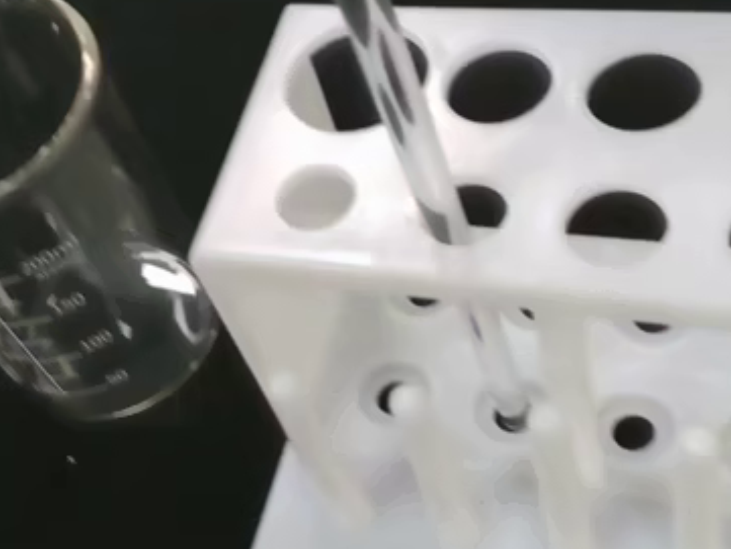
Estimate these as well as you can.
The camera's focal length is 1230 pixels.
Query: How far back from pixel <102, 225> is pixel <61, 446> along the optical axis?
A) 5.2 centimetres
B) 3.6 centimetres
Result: A) 5.2 centimetres
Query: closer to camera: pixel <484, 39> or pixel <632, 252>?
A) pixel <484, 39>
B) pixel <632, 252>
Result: B) pixel <632, 252>
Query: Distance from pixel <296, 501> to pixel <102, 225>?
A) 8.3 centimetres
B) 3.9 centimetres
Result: A) 8.3 centimetres
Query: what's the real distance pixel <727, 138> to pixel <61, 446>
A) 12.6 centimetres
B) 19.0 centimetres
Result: B) 19.0 centimetres
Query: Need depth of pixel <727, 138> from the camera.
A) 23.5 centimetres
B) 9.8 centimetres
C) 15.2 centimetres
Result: A) 23.5 centimetres
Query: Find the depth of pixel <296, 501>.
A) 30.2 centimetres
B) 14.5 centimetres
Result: A) 30.2 centimetres
